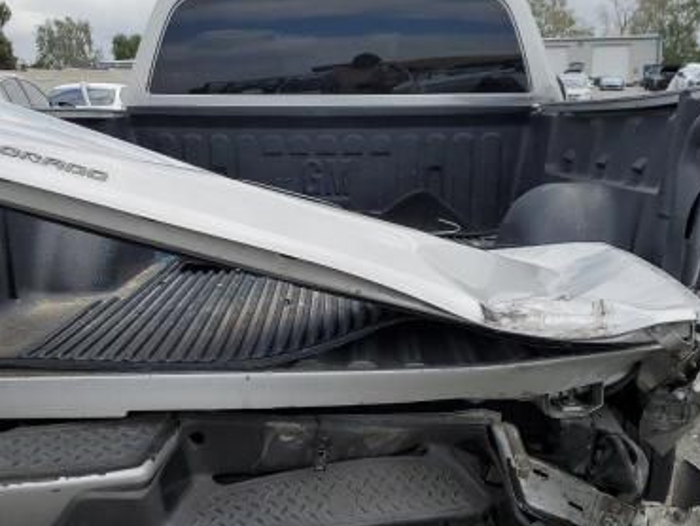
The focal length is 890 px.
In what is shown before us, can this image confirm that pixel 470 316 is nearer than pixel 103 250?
Yes

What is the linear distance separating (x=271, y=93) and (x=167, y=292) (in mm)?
1412

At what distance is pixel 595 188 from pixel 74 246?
6.19 feet

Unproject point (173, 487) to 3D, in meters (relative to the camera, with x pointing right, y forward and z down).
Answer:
(-0.44, 2.18, 0.56)

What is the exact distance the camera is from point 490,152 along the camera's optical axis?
430 cm

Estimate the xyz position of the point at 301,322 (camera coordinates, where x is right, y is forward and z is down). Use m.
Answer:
(-0.14, 2.58, 0.17)

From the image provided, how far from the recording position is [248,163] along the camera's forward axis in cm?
431

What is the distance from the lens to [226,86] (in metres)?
4.32

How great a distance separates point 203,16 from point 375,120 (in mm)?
968

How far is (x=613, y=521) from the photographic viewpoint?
2.41 m

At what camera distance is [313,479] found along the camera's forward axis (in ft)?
7.51

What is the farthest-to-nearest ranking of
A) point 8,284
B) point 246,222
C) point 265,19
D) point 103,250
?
point 265,19 > point 103,250 > point 8,284 > point 246,222

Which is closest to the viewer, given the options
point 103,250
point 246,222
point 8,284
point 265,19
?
point 246,222

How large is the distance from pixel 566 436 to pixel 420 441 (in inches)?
16.0

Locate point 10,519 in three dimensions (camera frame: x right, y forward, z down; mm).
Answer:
(-795, 2040, 600)

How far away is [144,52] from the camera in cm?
435

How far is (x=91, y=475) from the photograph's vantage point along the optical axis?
6.59ft

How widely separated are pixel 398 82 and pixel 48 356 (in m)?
2.49

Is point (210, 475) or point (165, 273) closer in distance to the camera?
point (210, 475)

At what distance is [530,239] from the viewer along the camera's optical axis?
135 inches

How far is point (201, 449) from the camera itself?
2.24 metres

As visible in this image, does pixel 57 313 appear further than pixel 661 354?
Yes

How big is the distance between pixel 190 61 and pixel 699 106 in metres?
2.59
